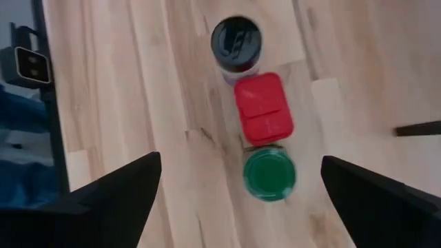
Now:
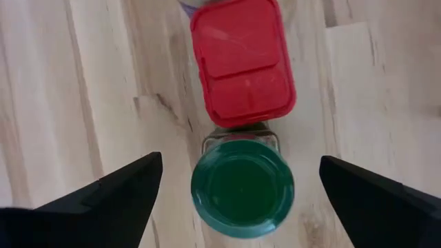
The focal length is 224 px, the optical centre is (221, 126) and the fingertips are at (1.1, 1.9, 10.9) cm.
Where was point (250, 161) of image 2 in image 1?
[272, 159]
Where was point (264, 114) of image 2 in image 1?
[277, 136]
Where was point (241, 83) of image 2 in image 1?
[264, 119]
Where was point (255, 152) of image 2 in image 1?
[275, 154]
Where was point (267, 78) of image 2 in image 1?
[278, 117]
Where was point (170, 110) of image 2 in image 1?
[210, 139]
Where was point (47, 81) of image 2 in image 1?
[124, 122]
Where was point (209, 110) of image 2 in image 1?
[246, 135]
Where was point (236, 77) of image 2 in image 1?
[261, 117]
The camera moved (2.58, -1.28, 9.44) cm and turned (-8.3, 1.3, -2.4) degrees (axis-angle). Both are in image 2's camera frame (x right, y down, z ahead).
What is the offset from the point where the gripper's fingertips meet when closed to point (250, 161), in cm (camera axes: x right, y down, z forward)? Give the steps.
In image 1: (272, 159)
Lens distortion: small
Without the rotation = (272, 159) rotated by (8.3, -1.3, 2.4) degrees = (265, 128)
Shift in y = 128 - 161 = -33 px
Pixels from centre = 128 - 126 = 2 px
Depth = (focal length * move down - pixels from centre * move ahead) / shift = (224 * (-1.28) - 2 * 9.44) / (-33) = (-286.72 - 18.88) / (-33) = -305.6 / (-33) = 9.3 cm
Right of the camera = (x - centre x) * depth / focal length = (250 - 221) * 9.3 / 224 = 1.2 cm
Down from the camera = (y - centre y) * depth / focal length = (161 - 126) * 9.3 / 224 = 1.5 cm
Offset = (right, down, depth) - fingertips = (1.2, 1.5, 9.3) - (1.1, 1.9, 10.9) = (0.1, -0.4, -1.6) cm
Between the fingers? yes
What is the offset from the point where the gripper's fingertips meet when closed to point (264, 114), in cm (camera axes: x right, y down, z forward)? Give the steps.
In image 1: (277, 136)
Lens distortion: small
Without the rotation = (277, 136) rotated by (8.3, -1.3, 2.4) degrees = (272, 106)
Shift in x = 272 - 264 = 8 px, too small to triangulate
Depth by eye ≈ 11.9 cm
Right of the camera = (x - centre x) * depth / focal length = (264 - 221) * 11.9 / 224 = 2.3 cm
Down from the camera = (y - centre y) * depth / focal length = (114 - 126) * 11.9 / 224 = -0.6 cm
Offset = (right, down, depth) - fingertips = (2.3, -0.6, 11.9) - (1.1, 1.9, 10.9) = (1.2, -2.5, 1.0) cm
Between the fingers? no
